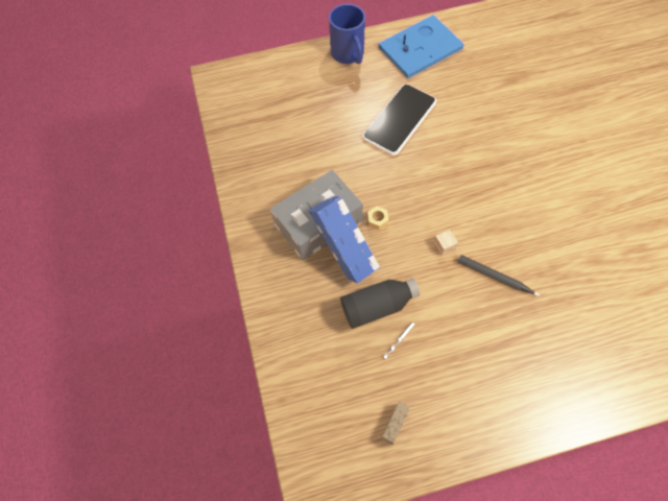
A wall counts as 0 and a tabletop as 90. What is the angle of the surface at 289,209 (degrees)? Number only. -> 90
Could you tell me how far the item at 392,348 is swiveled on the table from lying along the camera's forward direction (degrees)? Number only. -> 44
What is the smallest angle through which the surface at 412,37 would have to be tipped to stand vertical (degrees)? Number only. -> 89
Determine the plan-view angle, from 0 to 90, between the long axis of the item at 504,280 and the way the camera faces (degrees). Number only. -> 58
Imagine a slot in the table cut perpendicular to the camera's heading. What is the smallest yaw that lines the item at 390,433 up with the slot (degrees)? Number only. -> 62
